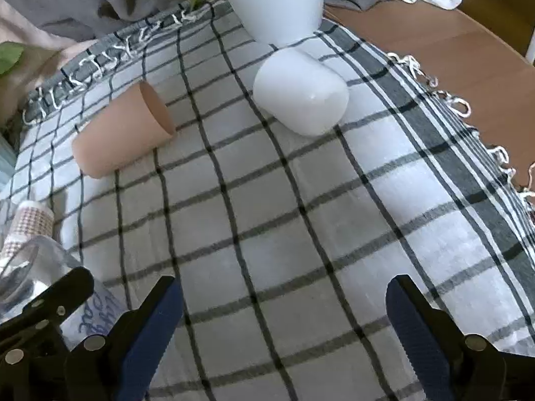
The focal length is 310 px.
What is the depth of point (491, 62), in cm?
30.0
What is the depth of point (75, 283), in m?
0.131
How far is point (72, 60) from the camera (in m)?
0.425
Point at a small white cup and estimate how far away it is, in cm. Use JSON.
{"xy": [297, 90], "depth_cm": 24.2}
